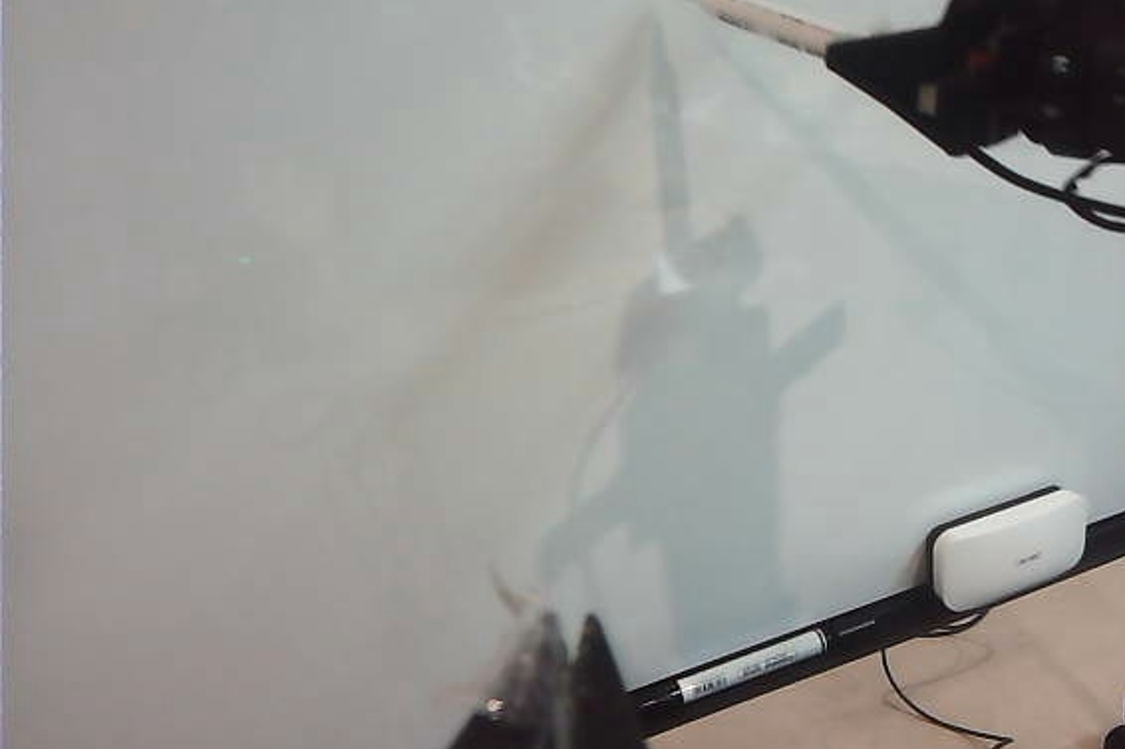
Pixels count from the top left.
[request] For a 11 centimetres opening, is the white rounded eraser at pixel x=1012, y=549 narrow enough?
[reply] Yep
[request] Judging from the image, how far is the white rounded eraser at pixel x=1012, y=549 from the whiteboard at pixel x=301, y=205? A rough figure will do. Tell me briefly.
[reply] Roughly 53 centimetres in a straight line.
[request] i need the depth for the barcode-labelled marker at pixel x=754, y=668
A rough figure will do. Tell me briefly.
[reply] Looks like 60 centimetres.
